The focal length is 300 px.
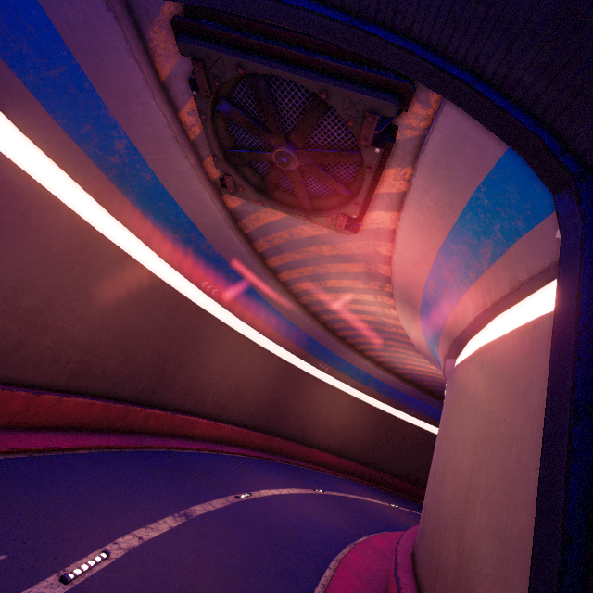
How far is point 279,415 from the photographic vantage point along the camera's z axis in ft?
88.2

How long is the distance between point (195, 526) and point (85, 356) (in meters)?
8.40

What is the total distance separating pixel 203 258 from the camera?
55.0 feet

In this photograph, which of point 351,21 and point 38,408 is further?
point 38,408

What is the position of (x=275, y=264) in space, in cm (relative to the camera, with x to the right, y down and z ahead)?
(-131, -201, 1861)

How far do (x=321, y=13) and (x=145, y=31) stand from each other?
510 cm

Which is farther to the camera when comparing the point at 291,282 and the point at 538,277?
the point at 291,282

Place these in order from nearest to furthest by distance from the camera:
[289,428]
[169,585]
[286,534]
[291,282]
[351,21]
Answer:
[351,21], [169,585], [286,534], [291,282], [289,428]

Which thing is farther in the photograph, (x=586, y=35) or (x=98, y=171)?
(x=98, y=171)

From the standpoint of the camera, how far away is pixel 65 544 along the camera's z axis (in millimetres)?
6449

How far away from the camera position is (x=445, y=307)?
428 inches

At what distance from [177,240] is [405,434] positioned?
34687 mm

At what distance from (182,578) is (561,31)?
1234 cm

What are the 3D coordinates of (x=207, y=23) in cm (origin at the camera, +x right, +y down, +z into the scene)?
(-203, -621, 675)

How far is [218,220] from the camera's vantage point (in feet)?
46.9

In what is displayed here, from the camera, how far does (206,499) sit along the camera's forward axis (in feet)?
37.7

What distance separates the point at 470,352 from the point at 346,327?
50.4 ft

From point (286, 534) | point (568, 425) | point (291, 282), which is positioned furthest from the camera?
point (291, 282)

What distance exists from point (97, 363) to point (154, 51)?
1235 cm

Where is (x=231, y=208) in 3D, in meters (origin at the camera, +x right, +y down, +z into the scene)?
(-3.14, -4.22, 14.27)

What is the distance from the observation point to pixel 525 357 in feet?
19.4

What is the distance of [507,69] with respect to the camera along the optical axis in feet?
16.0

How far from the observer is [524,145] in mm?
5039
